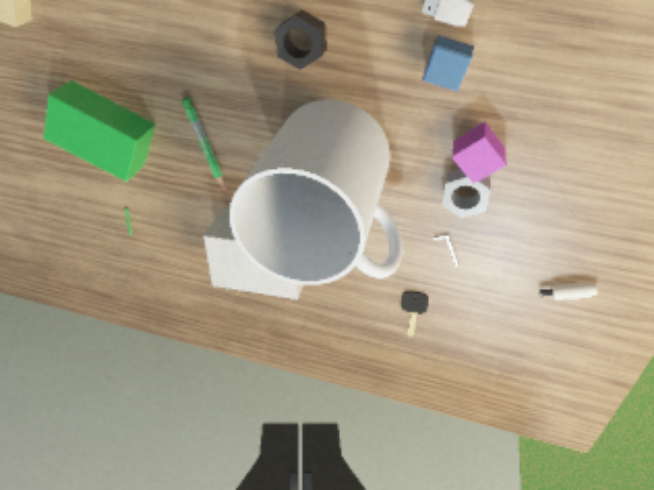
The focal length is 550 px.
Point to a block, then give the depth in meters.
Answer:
[479, 154], 0.383 meters

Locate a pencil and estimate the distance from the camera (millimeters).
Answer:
(203, 139), 451 millimeters

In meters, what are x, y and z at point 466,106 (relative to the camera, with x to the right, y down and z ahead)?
(0.098, -0.098, 0.392)

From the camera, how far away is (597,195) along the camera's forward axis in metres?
0.410

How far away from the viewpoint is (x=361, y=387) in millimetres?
600

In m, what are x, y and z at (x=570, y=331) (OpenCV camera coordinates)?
(0.207, 0.073, 0.489)

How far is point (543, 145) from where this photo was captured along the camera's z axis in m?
0.396

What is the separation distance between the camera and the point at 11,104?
48.4 centimetres

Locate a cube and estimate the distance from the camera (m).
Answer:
[448,63], 0.353 m

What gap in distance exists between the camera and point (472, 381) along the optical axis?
0.554m

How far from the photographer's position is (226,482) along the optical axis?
760 millimetres

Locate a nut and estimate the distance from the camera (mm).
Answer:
(290, 48), 386 mm

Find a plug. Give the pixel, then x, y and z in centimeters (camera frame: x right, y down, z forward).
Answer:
(448, 7), at (7.6, -15.0, 34.7)

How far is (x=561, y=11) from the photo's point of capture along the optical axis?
34.3 centimetres

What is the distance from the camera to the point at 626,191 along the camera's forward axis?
0.403 metres

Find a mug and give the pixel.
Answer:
[305,209]
